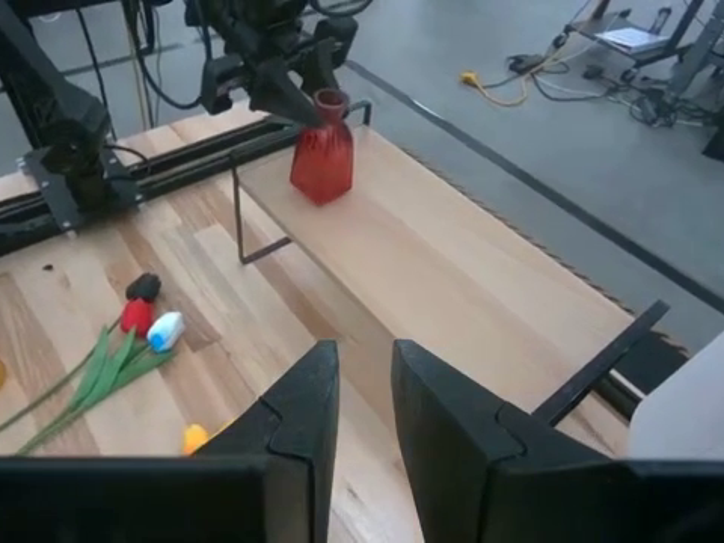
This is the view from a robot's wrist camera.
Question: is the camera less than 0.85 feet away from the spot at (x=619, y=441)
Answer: No.

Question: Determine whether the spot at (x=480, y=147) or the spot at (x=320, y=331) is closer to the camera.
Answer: spot at (x=320, y=331)

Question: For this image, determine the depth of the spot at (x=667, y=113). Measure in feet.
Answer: 8.9

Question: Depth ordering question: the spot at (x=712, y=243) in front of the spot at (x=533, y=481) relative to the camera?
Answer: No.

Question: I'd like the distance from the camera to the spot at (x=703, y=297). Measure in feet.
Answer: 6.2

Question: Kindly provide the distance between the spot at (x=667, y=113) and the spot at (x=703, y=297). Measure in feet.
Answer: 4.1

